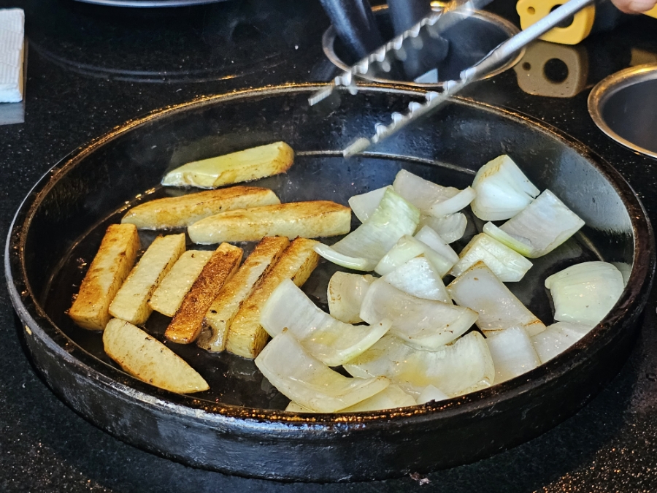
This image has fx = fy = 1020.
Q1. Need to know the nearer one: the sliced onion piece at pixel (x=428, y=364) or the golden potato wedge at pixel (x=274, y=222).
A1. the sliced onion piece

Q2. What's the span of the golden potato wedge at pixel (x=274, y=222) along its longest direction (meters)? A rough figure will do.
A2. 0.08 m

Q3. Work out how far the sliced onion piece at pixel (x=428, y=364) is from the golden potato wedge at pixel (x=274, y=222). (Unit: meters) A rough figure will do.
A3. 0.12 m

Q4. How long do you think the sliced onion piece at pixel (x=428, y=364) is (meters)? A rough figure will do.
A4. 0.06 m

